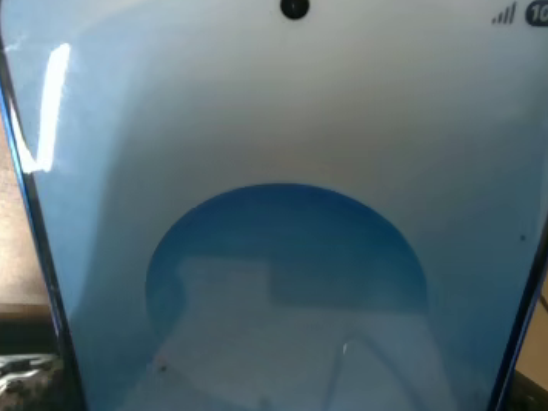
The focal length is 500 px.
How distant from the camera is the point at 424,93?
0.202ft

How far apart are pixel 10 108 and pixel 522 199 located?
0.069m

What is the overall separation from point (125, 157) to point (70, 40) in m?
0.016

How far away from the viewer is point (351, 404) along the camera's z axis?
0.283 feet

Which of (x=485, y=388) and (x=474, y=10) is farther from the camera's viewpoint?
(x=485, y=388)

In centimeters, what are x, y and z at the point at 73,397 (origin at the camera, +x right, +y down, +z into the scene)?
(-3.5, 3.3, 8.7)

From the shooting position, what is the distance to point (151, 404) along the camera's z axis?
8.9 centimetres

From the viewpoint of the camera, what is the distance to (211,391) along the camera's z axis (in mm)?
87

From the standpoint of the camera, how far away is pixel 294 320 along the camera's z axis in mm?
79

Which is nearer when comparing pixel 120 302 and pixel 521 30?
pixel 521 30

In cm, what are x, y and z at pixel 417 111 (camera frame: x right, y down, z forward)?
(1.8, -1.2, 6.3)

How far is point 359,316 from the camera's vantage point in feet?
0.255

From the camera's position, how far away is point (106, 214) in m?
0.073

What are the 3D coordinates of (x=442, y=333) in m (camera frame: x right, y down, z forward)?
(0.027, 0.020, 0.078)

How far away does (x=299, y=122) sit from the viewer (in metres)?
0.065

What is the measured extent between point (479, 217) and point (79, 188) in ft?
0.184

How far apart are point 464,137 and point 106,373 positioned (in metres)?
0.069

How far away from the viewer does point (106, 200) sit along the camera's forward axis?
0.072 metres

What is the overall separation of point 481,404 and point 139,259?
2.44 inches

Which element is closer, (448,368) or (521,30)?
(521,30)
